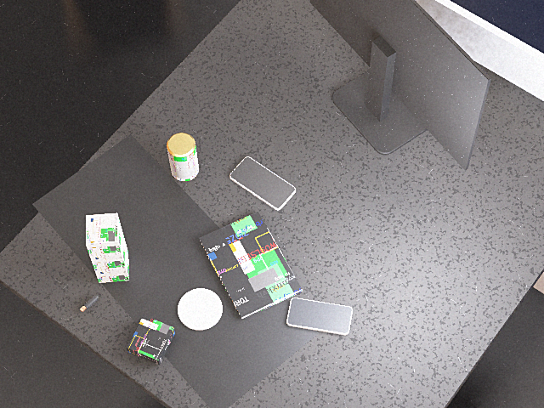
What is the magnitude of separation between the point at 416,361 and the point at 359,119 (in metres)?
0.629

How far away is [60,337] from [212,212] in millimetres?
1042

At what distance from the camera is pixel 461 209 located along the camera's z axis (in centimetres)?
279.9

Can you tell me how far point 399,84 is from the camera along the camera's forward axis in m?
2.758

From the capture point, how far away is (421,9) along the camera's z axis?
2471 mm

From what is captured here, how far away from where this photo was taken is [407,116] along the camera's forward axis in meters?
2.911

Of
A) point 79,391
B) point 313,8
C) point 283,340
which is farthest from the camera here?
point 79,391

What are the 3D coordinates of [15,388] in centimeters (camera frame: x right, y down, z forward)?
(-76.2, 55.0, 355.8)

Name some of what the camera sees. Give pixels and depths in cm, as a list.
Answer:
- coaster (200, 308): 268.5 cm
- monitor (408, 71): 267.9 cm

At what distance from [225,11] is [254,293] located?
5.757 feet

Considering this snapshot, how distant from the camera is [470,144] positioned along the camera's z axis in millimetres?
2614

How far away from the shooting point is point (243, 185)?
9.279 feet

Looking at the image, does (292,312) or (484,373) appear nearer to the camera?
(292,312)

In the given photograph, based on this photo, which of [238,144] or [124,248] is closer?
[124,248]

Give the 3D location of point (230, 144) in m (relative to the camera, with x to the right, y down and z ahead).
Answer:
(-0.100, -0.143, 2.891)

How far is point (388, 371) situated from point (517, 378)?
3.476 feet

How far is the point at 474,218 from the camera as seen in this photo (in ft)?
9.146

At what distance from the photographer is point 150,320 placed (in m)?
2.645
